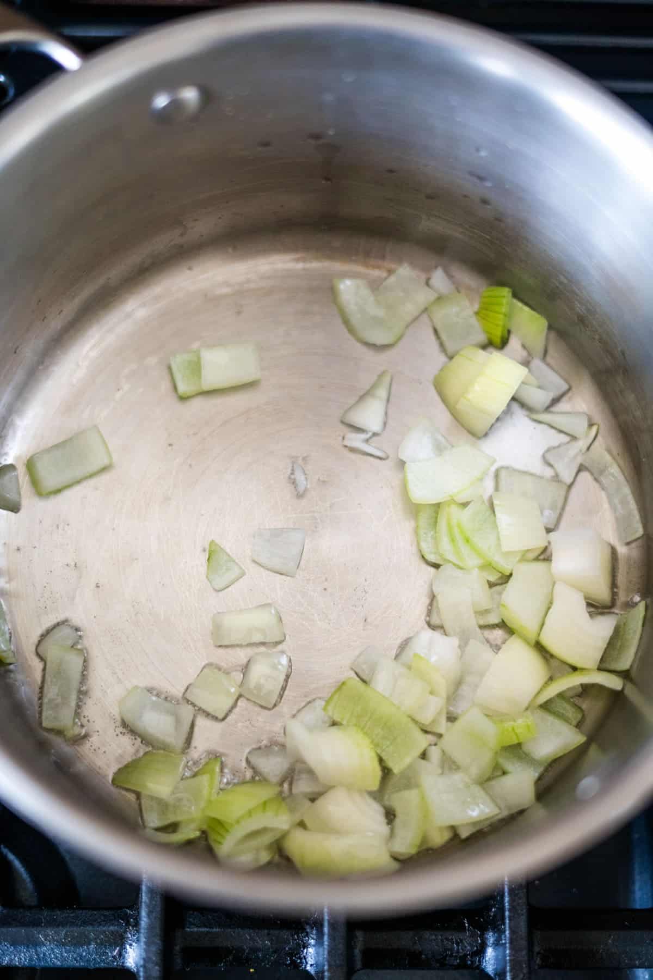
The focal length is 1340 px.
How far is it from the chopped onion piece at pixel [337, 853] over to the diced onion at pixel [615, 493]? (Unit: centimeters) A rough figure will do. Roughly 14 cm
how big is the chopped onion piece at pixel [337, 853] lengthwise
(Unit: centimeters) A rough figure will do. Roughly 3 cm
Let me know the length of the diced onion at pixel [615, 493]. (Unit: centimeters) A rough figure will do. Roughly 3 cm
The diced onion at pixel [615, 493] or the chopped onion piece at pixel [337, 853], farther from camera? The diced onion
